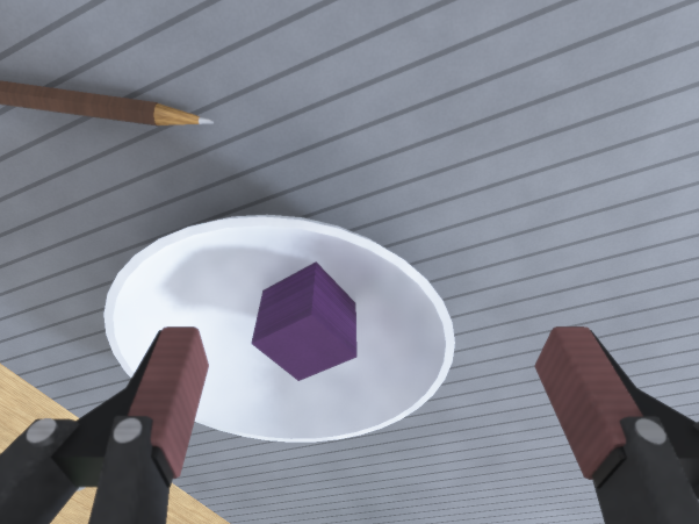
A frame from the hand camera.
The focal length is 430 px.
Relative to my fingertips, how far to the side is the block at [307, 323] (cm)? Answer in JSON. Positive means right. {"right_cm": -1.7}
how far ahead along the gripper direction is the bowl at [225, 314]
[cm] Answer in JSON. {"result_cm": 5.8}
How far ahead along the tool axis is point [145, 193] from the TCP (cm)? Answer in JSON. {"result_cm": 6.2}
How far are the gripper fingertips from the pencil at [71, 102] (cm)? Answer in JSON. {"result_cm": 10.6}
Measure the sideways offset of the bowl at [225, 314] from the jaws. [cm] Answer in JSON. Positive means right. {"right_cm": -5.3}
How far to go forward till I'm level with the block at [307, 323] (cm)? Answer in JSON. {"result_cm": 3.0}
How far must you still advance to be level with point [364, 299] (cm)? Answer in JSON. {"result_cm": 5.6}
